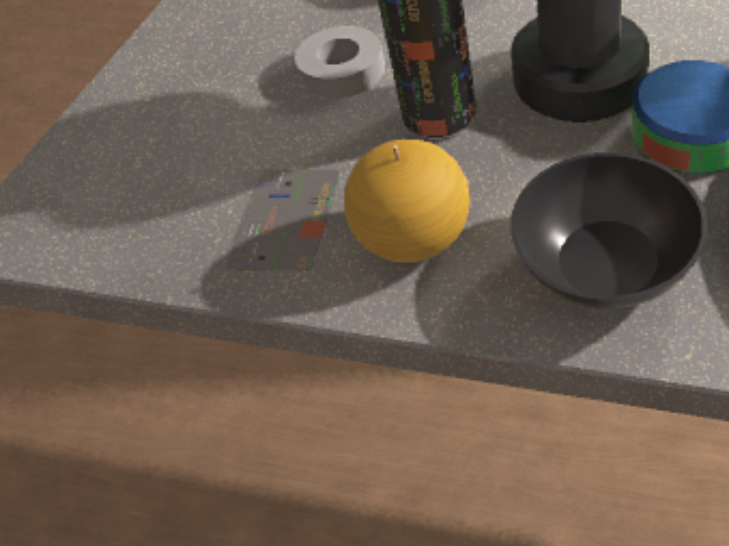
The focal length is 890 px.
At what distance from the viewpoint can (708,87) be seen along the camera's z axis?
549 mm

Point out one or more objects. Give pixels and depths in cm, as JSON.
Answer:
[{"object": "can", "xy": [695, 117], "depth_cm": 53.4}, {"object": "card", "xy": [284, 220], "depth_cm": 59.3}]

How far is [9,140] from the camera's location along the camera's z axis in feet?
7.007

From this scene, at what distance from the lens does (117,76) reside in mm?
726

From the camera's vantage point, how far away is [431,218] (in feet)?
1.653

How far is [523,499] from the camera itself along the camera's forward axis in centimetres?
135.6

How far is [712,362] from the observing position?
46.4cm

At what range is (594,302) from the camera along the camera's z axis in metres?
0.464

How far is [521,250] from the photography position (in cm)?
49.0
